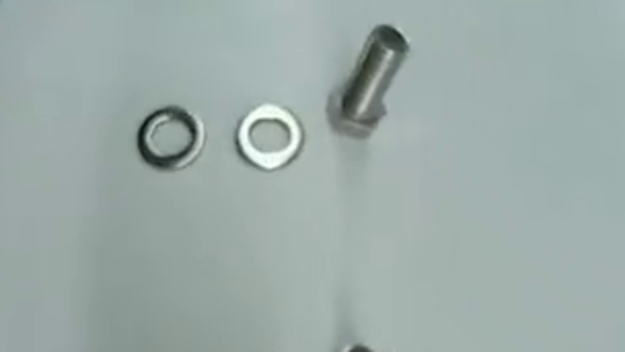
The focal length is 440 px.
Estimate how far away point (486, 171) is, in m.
0.245
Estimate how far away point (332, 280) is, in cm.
20.8
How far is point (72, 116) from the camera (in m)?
0.206
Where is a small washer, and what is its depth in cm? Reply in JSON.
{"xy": [268, 112], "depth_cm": 22.6}
